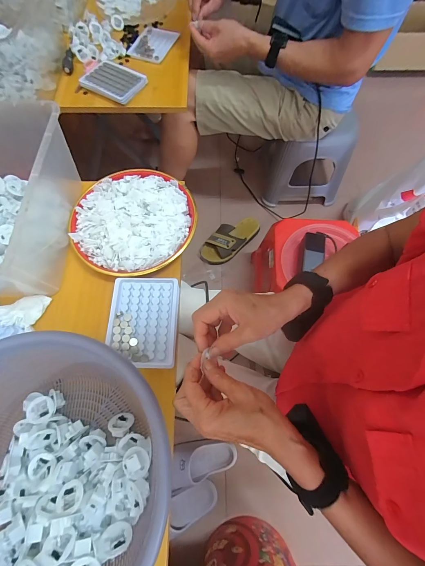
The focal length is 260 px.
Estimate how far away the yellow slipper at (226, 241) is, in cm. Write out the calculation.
Edge pixels: (205, 263), (251, 217)
Real size parallel to the image plane ≈ 25.0 cm
Apparent size = √((251 − 205)² + (263 − 217)²) = 65 px
Depth = focal length × real size / apparent size = 260 × 25.0 / 65 = 100.0 cm
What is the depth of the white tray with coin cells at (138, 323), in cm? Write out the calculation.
Edge pixels: (142, 278), (142, 368)
Real size parallel to the image plane ≈ 13.5 cm
Apparent size = 368 − 278 = 90 px
Depth = focal length × real size / apparent size = 260 × 13.5 / 90 = 39.0 cm
